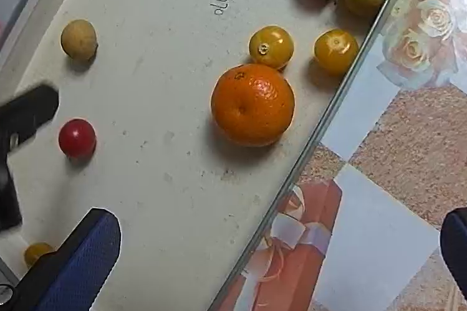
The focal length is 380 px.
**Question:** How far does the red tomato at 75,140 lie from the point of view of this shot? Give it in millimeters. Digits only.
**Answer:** 194

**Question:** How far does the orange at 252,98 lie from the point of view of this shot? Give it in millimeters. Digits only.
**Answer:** 168

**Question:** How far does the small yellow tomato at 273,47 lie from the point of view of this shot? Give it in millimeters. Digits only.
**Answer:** 185

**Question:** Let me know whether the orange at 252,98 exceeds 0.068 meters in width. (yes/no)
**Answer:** No.

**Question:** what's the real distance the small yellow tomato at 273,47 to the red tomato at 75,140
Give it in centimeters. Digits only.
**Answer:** 12.2

